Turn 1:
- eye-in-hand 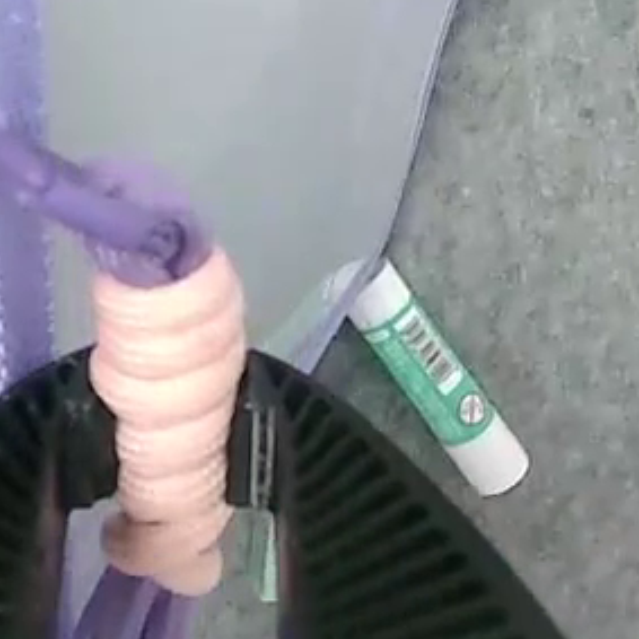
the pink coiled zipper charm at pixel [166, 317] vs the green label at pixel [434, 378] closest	The pink coiled zipper charm.
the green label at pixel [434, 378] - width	19 millimeters.
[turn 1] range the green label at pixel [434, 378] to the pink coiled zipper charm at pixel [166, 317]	219 millimeters.
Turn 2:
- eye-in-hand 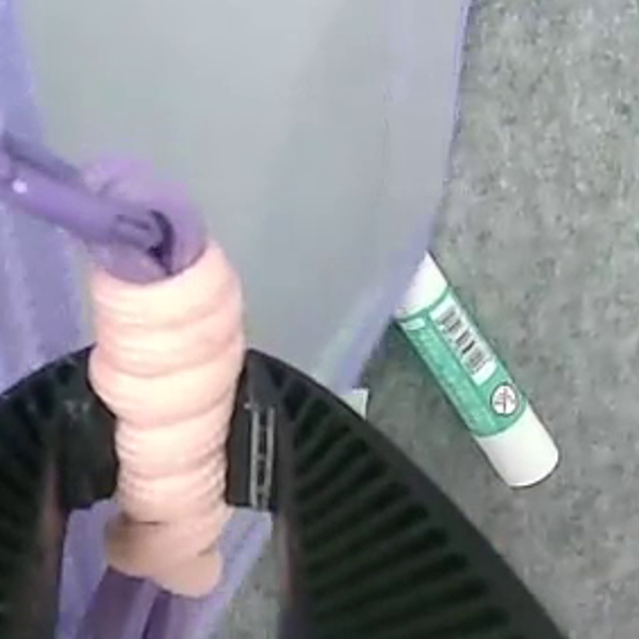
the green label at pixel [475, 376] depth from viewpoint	320 millimeters.
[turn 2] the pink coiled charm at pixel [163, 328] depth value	117 millimeters.
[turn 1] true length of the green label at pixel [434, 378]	46 millimeters.
